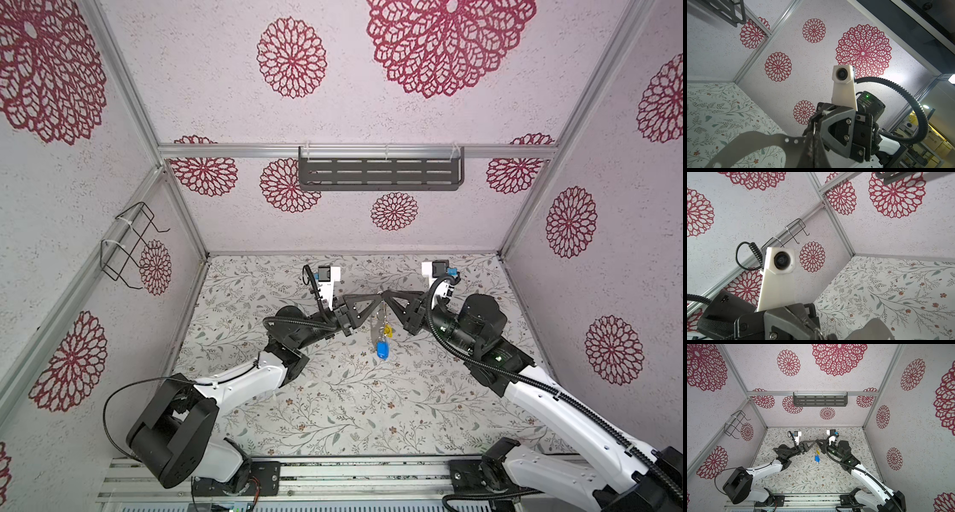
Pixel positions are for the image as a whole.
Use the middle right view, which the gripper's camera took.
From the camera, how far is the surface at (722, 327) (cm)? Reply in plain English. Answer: The z-distance from the camera to the surface at (722, 327) is 19.0 cm.
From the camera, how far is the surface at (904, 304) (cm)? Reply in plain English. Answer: The z-distance from the camera to the surface at (904, 304) is 44.6 cm.
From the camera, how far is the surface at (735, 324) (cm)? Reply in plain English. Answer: The z-distance from the camera to the surface at (735, 324) is 14.5 cm.
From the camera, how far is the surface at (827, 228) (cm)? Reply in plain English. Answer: The z-distance from the camera to the surface at (827, 228) is 85.2 cm.
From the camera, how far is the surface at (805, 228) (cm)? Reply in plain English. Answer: The z-distance from the camera to the surface at (805, 228) is 77.5 cm.
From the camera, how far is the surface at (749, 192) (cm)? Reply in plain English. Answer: The z-distance from the camera to the surface at (749, 192) is 63.8 cm.
